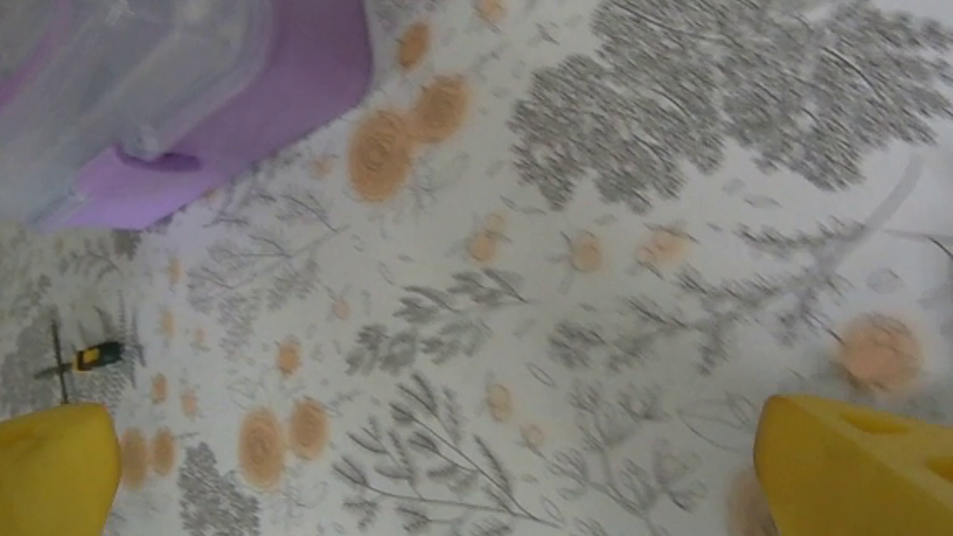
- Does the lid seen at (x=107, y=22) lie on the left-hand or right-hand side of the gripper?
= left
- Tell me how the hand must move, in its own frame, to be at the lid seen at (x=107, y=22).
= 0.126 m to the left, then 0.024 m up, then 0.184 m forward
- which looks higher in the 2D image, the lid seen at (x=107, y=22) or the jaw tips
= the lid seen at (x=107, y=22)
